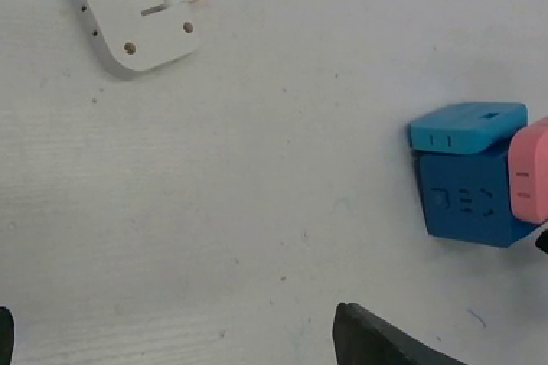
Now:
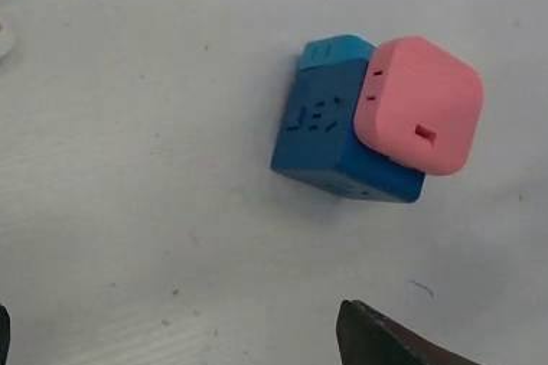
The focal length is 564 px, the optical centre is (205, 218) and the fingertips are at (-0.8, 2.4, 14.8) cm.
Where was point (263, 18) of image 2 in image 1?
[384, 59]
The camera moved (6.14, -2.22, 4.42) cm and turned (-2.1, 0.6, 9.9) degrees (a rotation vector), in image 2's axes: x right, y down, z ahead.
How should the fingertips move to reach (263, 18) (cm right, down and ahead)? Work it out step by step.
Match in image 1: (384, 59)
Lens distortion: small
Corrected for the turn = (384, 59) rotated by (2.1, -0.6, -9.9) degrees = (348, 9)
Disparity in x = 348 - 263 = 85 px
Pixels from centre = 348 - 205 = 143 px
Depth = (focal length * move right - pixels from centre * move ahead) / disparity = (564 * 6.14 - 143 * 4.42) / 85 = (3462.96 - 632.06) / 85 = 2830.9 / 85 = 33.3 cm
Right of the camera = (x - centre x) * depth / focal length = (263 - 205) * 33.3 / 564 = 3.4 cm
Down from the camera = (y - centre y) * depth / focal length = (18 - 218) * 33.3 / 564 = -11.8 cm
Offset = (right, down, depth) - fingertips = (3.4, -11.8, 33.3) - (-0.8, 2.4, 14.8) = (4.2, -14.2, 18.5) cm
Would the fingertips close on that exact spot? no
